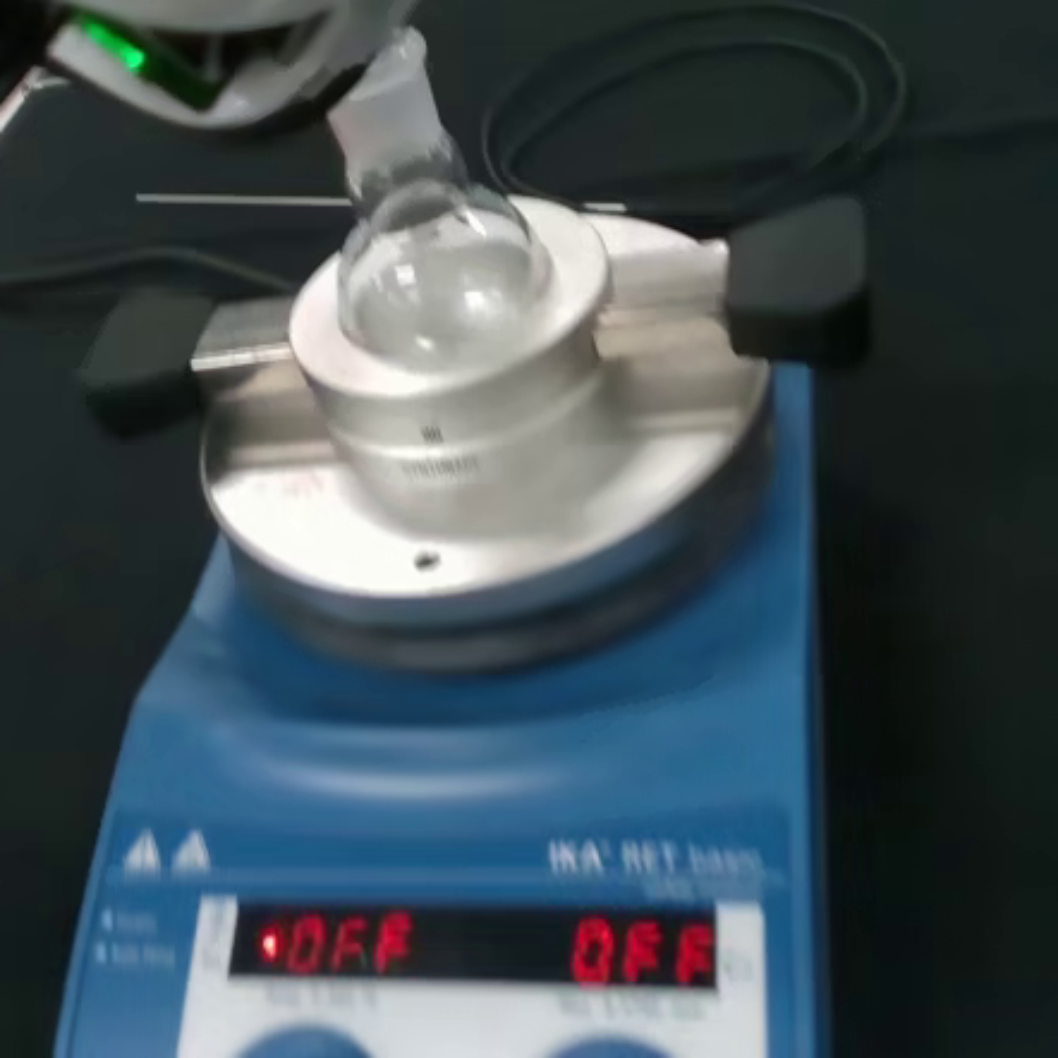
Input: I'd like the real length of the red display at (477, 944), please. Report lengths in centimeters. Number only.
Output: 10
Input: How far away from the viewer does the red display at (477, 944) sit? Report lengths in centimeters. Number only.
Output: 30
